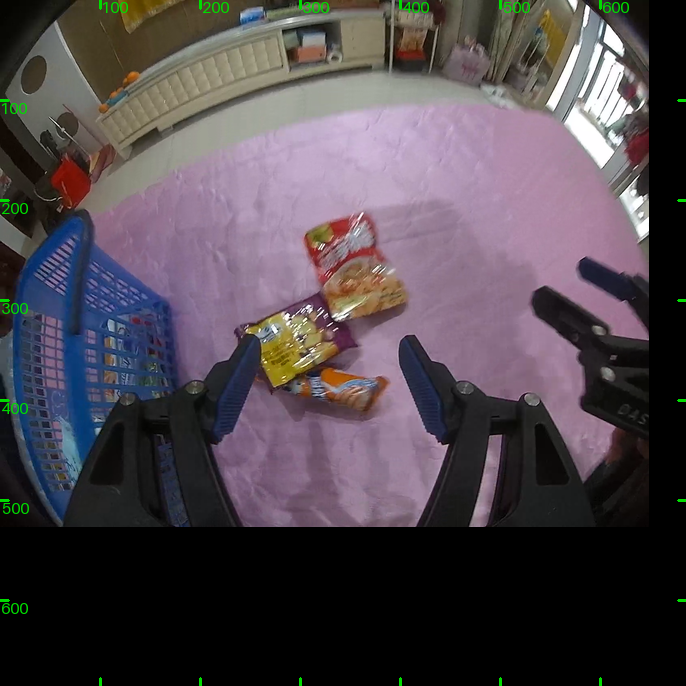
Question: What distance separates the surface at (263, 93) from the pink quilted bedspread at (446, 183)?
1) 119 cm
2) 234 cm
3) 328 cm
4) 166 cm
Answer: 1) 119 cm

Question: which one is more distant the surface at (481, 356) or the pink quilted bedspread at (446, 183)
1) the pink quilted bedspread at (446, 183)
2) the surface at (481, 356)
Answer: 1) the pink quilted bedspread at (446, 183)

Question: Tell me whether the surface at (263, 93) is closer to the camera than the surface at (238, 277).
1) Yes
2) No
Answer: 2) No

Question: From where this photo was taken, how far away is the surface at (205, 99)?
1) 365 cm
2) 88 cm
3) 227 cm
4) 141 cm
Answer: 2) 88 cm

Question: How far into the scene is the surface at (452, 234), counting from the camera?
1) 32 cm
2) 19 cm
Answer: 2) 19 cm

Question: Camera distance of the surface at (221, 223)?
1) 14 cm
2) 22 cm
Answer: 2) 22 cm

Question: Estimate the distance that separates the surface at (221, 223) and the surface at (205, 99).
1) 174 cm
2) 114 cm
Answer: 2) 114 cm

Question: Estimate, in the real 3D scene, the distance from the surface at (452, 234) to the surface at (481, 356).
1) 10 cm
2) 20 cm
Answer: 1) 10 cm

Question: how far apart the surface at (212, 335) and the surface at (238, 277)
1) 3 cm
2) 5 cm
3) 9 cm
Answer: 2) 5 cm

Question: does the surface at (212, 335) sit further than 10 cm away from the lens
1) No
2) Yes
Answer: 2) Yes

